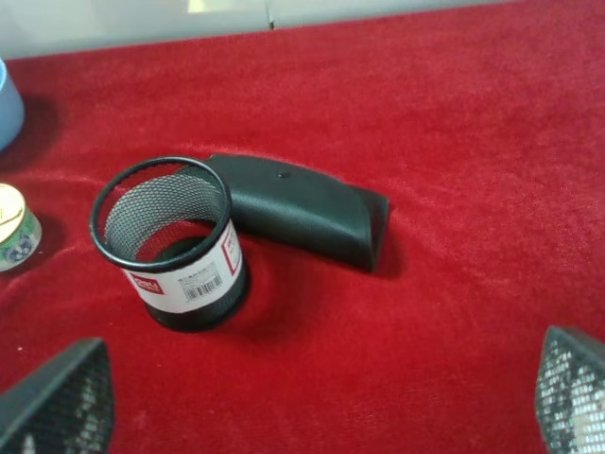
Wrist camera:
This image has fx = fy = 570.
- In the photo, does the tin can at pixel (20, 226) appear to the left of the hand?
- yes
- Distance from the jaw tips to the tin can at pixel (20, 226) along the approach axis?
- 31.9 cm along the approach axis.
